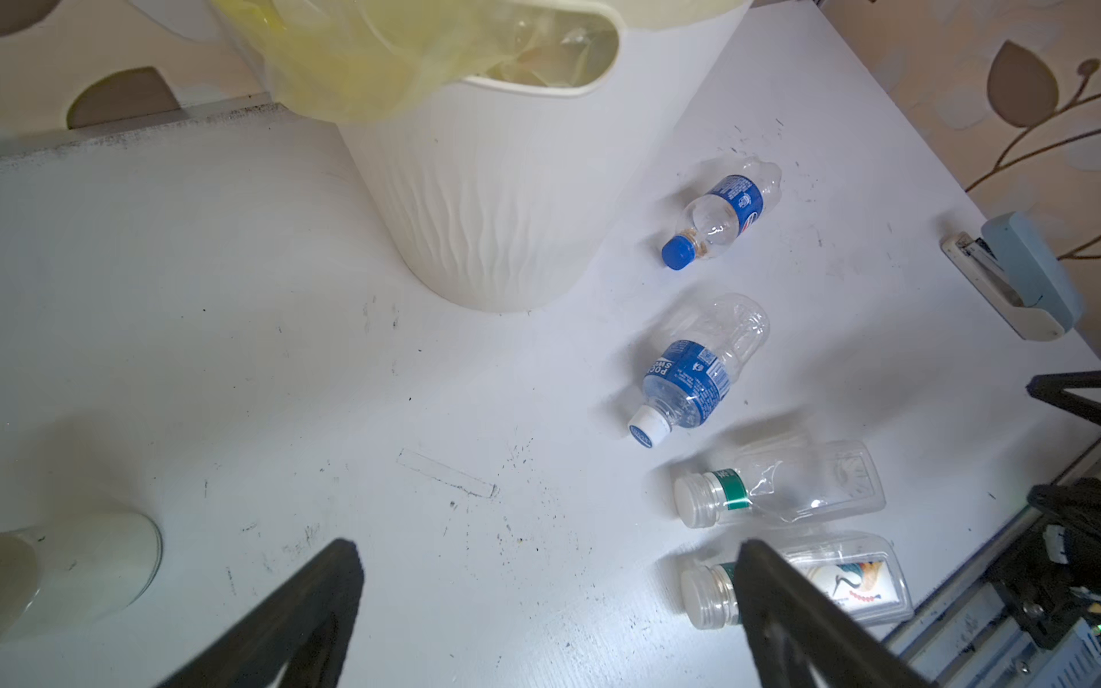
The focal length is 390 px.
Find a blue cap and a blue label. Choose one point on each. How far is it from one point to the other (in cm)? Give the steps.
Blue cap: at (678, 251), depth ≈ 39.3 cm
Blue label: at (736, 190), depth ≈ 40.1 cm
Difference in the image plane ≈ 8.8 cm
Depth difference = 40.1 - 39.3 = 0.8 cm
Straight-line distance = sqrt(difference in the image plane^2 + depth difference^2) = sqrt(8.8^2 + 0.8^2) = 8.8 cm
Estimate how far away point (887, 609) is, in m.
0.288
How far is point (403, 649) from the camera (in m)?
0.286
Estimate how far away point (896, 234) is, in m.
0.502
